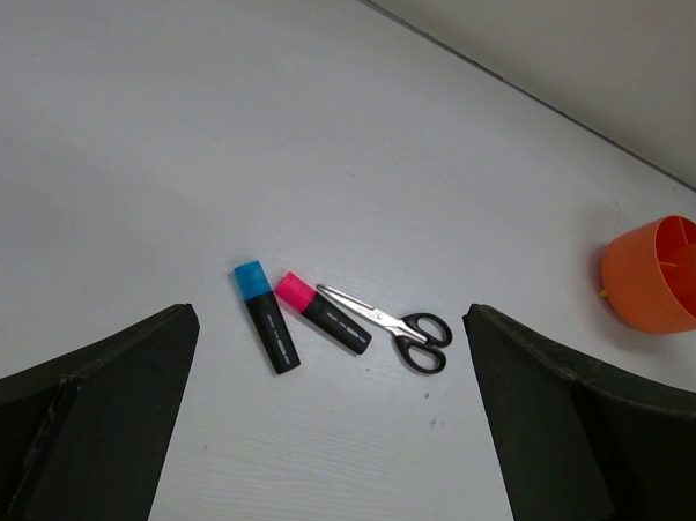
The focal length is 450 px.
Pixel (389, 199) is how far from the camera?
Pixel (389, 199) sits 522 millimetres from the camera.
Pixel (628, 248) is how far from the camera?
Pixel (628, 248) sits 583 millimetres from the camera.
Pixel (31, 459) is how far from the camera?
Pixel (31, 459) sits 73 millimetres from the camera.
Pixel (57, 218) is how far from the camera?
Pixel (57, 218) sits 374 millimetres from the camera.
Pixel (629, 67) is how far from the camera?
Pixel (629, 67) sits 655 millimetres from the camera.
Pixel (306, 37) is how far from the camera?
Pixel (306, 37) sits 552 millimetres from the camera.
